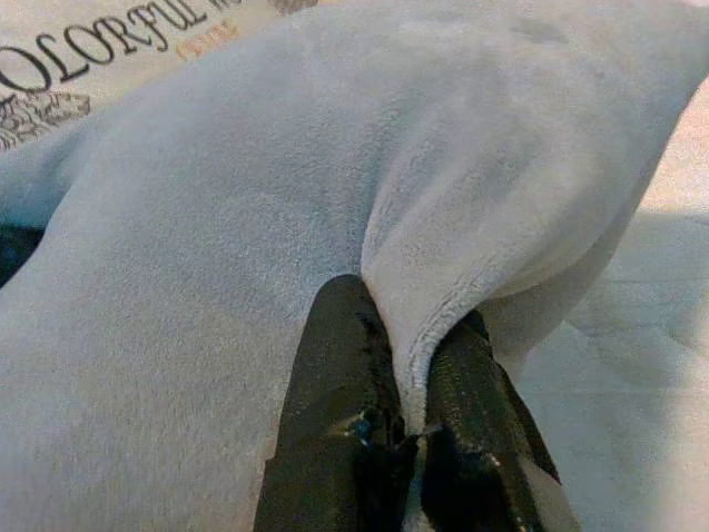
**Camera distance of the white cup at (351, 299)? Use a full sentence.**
The camera can't see the white cup from here.

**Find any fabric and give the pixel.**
(334, 188)

